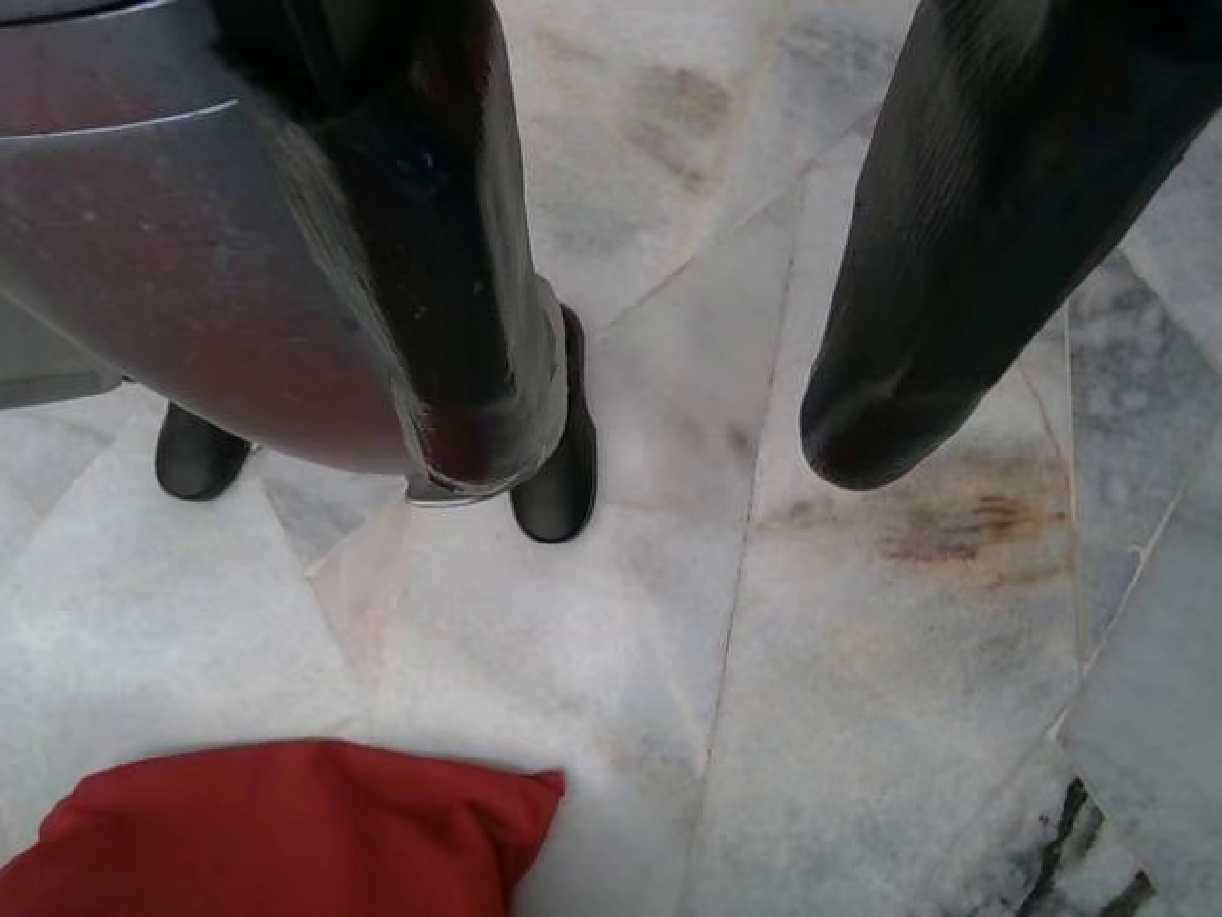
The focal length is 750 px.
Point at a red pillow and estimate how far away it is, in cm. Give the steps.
Position in the image: (298, 830)
Edge pixels: (42, 830), (547, 830)
Span in pixels = 547 - 42 = 505 px
True span ≈ 33.7 cm
Depth = focal length × true span / span in pixels = 750 × 33.7 / 505 = 50.0 cm
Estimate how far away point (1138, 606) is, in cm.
59.0
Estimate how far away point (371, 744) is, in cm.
58.3
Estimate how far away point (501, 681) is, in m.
0.59
